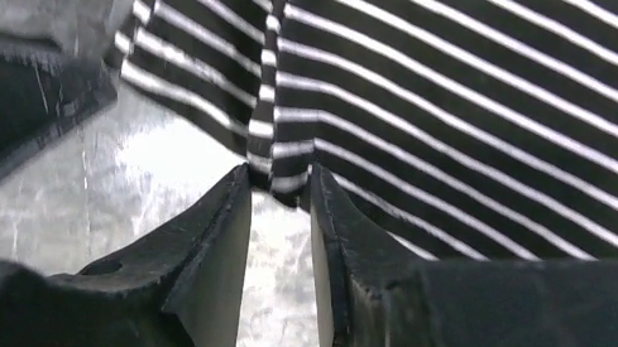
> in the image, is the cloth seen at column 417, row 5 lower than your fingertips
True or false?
False.
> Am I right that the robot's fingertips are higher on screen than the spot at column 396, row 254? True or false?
True.
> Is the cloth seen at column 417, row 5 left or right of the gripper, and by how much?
0.043 meters right, more or less.
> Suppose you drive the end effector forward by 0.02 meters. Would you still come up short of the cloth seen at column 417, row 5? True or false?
True.
